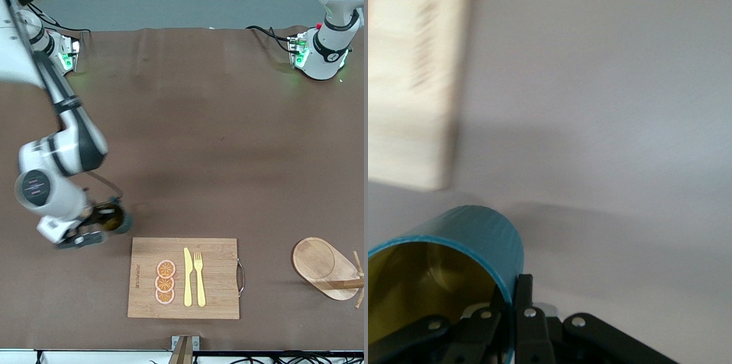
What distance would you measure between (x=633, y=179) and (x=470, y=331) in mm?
189

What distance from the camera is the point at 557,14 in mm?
236

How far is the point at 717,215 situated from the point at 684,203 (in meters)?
0.030

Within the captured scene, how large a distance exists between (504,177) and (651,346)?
0.208 meters

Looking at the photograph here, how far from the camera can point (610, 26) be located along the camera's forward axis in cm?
23.6

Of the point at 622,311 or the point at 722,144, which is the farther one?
the point at 622,311

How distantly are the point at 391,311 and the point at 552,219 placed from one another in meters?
0.143

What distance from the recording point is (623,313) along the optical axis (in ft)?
0.897

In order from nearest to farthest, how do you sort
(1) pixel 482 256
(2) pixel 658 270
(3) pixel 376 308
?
(1) pixel 482 256 < (3) pixel 376 308 < (2) pixel 658 270

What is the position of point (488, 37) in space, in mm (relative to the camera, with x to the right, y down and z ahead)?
(-52, -120, 241)

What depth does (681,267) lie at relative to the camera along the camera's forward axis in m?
0.264

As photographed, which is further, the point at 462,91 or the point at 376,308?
the point at 462,91

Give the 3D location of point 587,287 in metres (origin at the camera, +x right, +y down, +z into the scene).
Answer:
(0.034, 0.097, 0.271)

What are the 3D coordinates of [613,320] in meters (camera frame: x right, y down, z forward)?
(0.059, 0.129, 0.275)

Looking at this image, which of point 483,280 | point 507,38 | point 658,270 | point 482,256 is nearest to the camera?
point 482,256

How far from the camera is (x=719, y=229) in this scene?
0.842ft

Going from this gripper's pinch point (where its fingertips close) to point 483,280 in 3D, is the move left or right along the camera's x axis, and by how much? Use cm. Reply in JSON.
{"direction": "left", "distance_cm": 3.0}

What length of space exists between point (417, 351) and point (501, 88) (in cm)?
20.4

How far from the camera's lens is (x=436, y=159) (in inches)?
9.79

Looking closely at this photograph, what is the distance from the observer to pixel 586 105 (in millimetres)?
246

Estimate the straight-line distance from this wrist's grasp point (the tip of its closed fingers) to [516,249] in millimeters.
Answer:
36

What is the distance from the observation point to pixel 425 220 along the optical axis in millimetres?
270

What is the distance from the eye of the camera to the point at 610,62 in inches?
9.45

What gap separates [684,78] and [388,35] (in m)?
0.242

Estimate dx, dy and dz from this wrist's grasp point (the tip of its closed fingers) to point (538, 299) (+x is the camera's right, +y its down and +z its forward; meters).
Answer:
(0.008, 0.050, 0.113)

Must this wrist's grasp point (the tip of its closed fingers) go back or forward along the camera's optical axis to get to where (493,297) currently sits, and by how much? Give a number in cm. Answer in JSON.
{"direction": "back", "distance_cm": 3.0}
